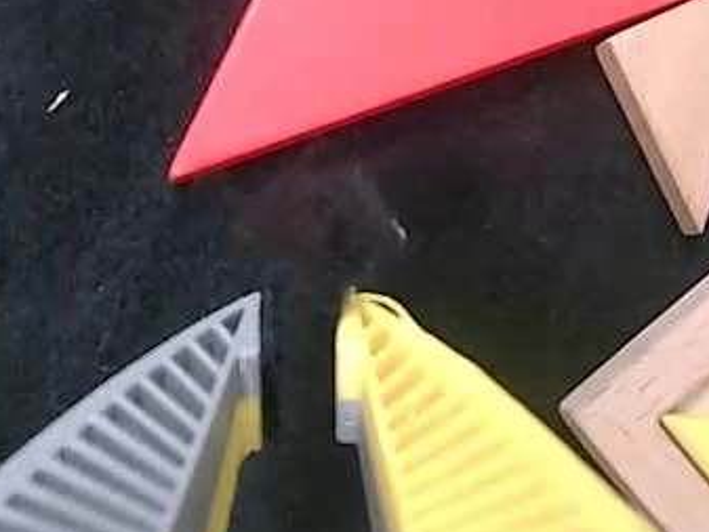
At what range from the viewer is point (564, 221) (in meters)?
0.156

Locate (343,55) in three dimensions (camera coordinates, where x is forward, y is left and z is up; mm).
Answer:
(145, 2, 32)

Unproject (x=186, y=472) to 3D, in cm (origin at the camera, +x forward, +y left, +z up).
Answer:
(9.9, 1.7, -2.1)

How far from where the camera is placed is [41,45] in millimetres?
150

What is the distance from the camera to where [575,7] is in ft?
0.484

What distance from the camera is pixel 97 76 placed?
0.150 metres

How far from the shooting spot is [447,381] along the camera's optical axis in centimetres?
11.4

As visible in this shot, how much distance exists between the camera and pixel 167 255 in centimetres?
15.1

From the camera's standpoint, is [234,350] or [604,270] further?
[604,270]

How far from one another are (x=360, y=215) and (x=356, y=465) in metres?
0.039

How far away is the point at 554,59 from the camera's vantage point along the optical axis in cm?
15.6

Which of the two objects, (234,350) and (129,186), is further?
(129,186)

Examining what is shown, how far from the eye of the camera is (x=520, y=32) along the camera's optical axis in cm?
14.7

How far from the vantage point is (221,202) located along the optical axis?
15.2 cm

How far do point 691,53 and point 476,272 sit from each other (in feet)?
0.159

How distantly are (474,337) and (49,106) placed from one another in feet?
0.254

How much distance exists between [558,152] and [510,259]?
19mm

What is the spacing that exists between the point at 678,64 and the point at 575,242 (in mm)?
32

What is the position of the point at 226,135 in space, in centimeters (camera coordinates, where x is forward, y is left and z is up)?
(14.3, 1.9, 2.0)

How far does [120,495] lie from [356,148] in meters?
0.075

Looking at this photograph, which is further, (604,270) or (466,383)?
(604,270)
